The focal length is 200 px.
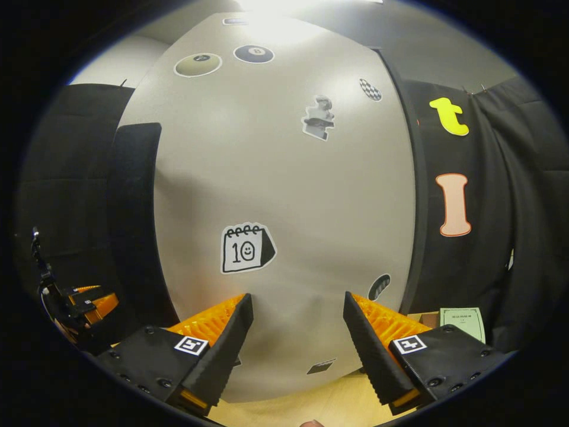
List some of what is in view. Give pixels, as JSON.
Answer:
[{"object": "green card", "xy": [462, 319]}]

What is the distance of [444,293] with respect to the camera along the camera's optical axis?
51.5 cm

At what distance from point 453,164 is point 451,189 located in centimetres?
12.9

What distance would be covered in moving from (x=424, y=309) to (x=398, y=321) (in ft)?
2.661

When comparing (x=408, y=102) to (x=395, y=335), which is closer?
(x=395, y=335)

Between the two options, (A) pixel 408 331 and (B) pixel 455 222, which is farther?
(B) pixel 455 222

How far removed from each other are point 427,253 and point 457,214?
22.9 centimetres

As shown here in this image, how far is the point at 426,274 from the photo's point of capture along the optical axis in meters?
0.566

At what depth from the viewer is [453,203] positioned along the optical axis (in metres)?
0.530

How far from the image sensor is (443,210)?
551mm

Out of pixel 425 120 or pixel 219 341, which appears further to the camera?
pixel 425 120

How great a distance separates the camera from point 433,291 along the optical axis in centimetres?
54.1

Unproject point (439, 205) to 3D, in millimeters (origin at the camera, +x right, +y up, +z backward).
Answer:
(608, 41, -560)

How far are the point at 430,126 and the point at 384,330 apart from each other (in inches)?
36.27

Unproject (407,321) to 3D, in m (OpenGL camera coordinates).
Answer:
(0.074, -0.076, -0.079)

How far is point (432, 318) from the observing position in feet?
1.290

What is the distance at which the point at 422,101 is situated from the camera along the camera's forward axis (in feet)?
1.853

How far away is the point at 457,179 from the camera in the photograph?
0.519m
